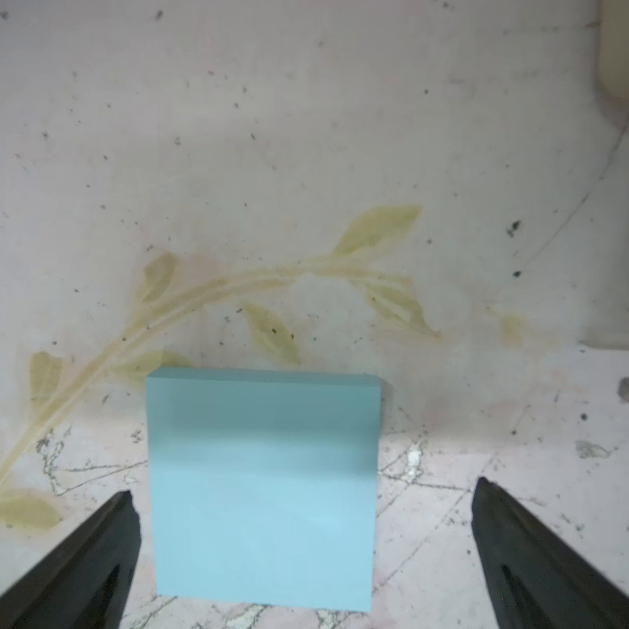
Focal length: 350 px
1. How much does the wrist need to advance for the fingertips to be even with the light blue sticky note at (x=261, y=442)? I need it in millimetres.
22
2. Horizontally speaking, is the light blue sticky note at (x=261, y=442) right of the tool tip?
no
